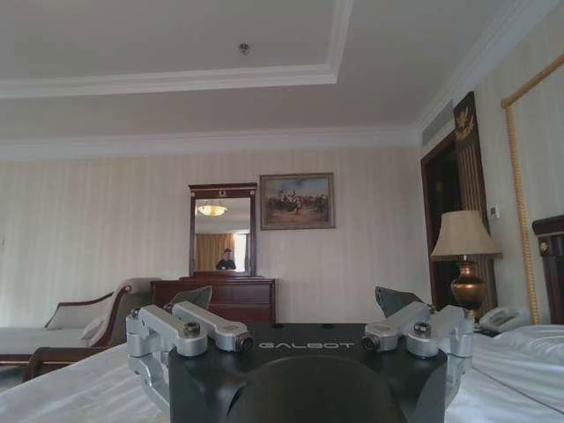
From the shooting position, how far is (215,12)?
87.90 inches

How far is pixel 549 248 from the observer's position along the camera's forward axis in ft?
5.71

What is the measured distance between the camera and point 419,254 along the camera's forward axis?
3.56 meters

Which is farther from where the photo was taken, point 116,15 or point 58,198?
point 58,198

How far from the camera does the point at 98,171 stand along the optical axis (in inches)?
153.65

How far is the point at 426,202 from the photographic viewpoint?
3.57 metres

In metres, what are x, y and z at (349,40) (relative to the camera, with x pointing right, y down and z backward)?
(0.494, -1.203, -2.383)

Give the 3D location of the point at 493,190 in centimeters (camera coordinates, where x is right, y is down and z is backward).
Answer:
(147.6, -16.0, -235.6)

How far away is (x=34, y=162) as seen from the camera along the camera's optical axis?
3958 millimetres

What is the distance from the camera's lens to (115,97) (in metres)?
3.05

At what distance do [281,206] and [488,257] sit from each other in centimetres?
200.4

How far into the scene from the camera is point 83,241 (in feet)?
12.37

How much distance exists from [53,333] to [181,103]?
243.1 cm

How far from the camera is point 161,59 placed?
2705 mm

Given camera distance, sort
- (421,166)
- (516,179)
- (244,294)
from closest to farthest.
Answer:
(516,179) → (244,294) → (421,166)

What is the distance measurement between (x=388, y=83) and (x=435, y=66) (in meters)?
0.38

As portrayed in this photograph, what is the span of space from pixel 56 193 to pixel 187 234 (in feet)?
5.26

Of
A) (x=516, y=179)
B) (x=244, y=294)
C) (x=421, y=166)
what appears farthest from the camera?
(x=421, y=166)

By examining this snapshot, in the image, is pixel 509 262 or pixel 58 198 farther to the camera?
pixel 58 198

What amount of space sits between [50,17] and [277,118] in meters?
1.99

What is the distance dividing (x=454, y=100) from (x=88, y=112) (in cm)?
333.7

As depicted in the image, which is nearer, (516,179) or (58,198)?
(516,179)

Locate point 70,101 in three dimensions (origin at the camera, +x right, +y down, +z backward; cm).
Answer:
(-189.2, -102.3, -311.2)
